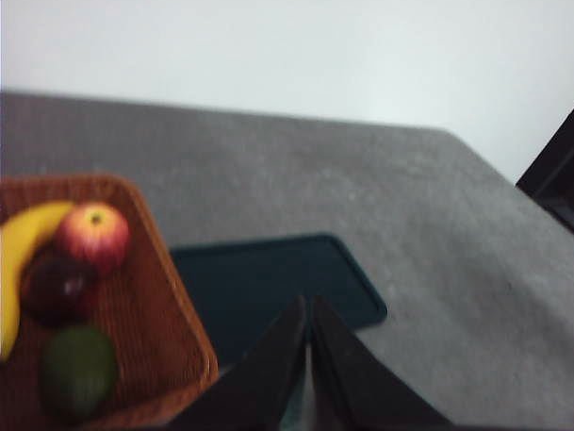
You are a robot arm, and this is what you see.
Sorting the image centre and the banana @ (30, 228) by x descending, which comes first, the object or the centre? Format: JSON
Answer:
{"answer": "the centre"}
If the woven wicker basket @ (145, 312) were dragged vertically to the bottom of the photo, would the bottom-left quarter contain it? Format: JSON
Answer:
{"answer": "yes"}
